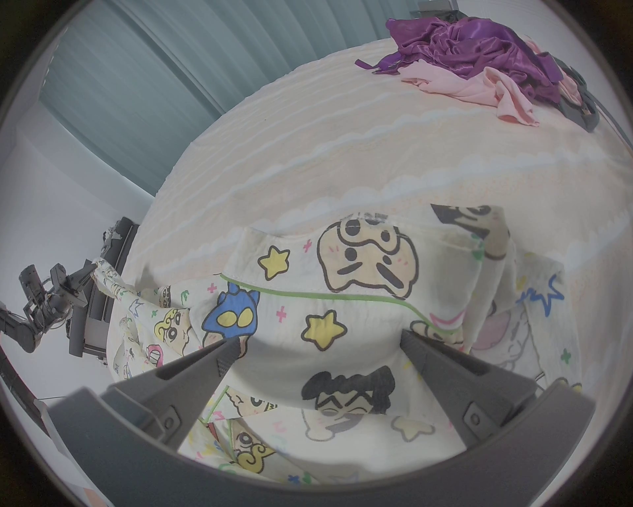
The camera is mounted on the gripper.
closer to viewer the point at (358, 346) vs the point at (198, 190): The point at (358, 346).
range to the point at (294, 143): 0.184m.
measured depth of the point at (312, 183): 0.138m.
the point at (196, 282) depth estimate: 0.137m.
the point at (221, 140) distance from lens: 0.402m.
